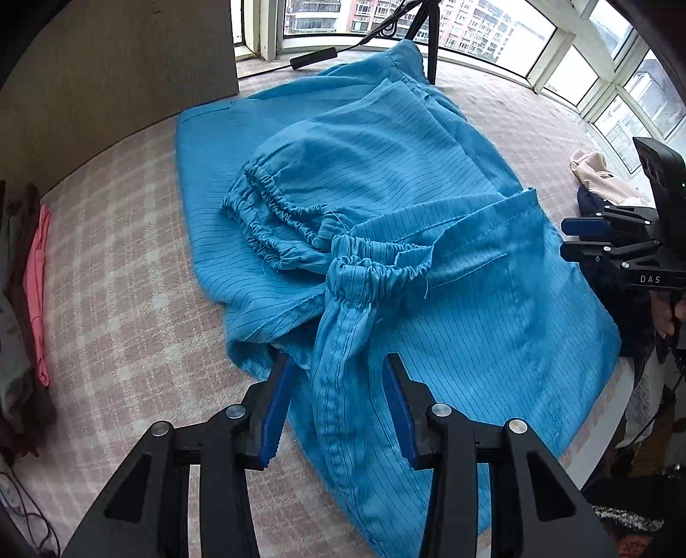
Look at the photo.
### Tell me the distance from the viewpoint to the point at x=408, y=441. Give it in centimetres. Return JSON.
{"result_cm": 6.5}

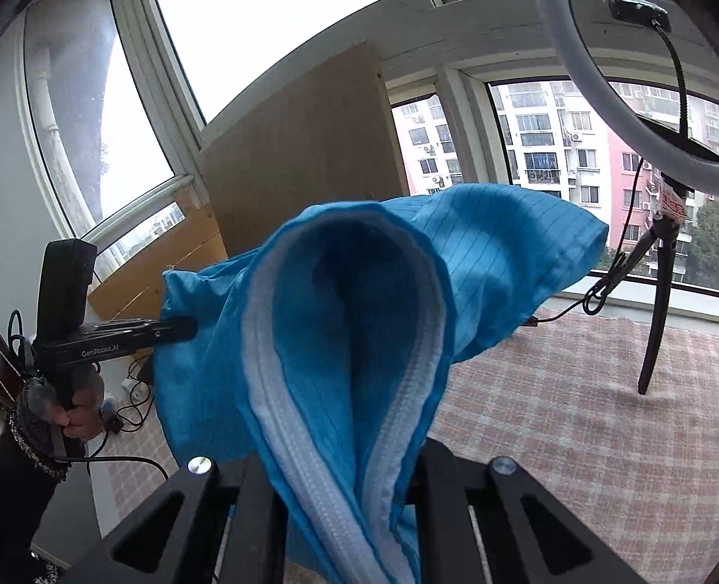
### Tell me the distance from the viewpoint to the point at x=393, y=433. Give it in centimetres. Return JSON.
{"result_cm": 6.6}

